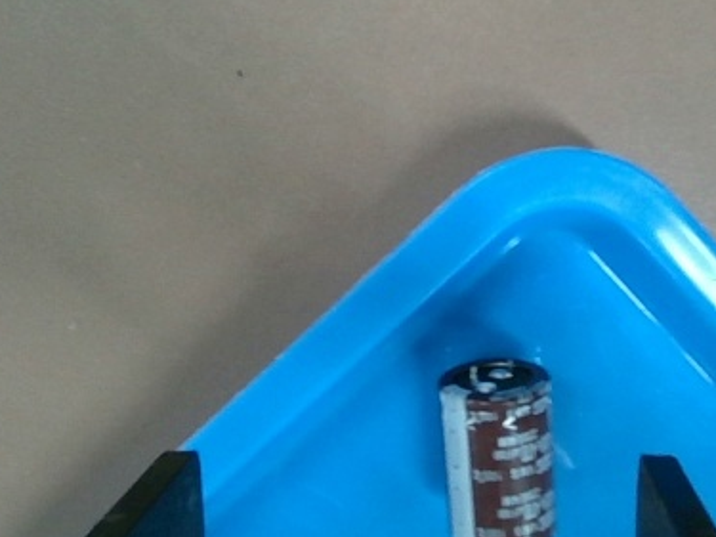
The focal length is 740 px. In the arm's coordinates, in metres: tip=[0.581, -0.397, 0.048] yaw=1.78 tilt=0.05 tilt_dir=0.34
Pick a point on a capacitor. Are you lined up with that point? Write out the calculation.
Capacitor: pixel (505, 459)
Spot straight below the gripper: (429, 403)
Offset right in the picture ≈ 0.020 m
Offset up in the picture ≈ -0.003 m
Picture right, in the arm's axes = (cos(yaw), sin(yaw)) = (cos(1.78), sin(1.78)) = (-0.208, 0.978)
Picture up, in the arm's axes = (-sin(yaw), cos(yaw)) = (-0.978, -0.208)
Move = offset right * picture right + offset up * picture up = 0.020 * (-0.208, 0.978) + (-0.003) * (-0.978, -0.208) = (-0.001, 0.020) m
Goal = tip + move = (0.581, -0.397) + (-0.001, 0.020) = (0.580, -0.377) m
Distance to move = sqrt((-0.001)^2 + 0.020^2) = 0.02002 m
Lined up (within 0.02 m)? 0.02002 >= 0.02, so no
